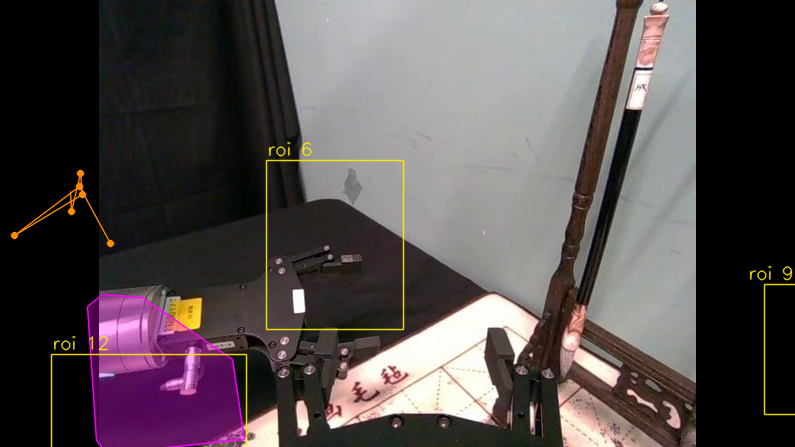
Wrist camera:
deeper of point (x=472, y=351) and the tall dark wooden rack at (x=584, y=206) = Point (x=472, y=351).
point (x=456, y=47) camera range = 0.46 m.
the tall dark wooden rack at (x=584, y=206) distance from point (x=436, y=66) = 0.31 m.
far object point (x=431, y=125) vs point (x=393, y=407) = Point (x=431, y=125).
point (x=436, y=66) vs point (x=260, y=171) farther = Point (x=260, y=171).
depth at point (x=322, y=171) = 0.83 m.
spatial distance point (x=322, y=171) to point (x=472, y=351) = 0.57 m.
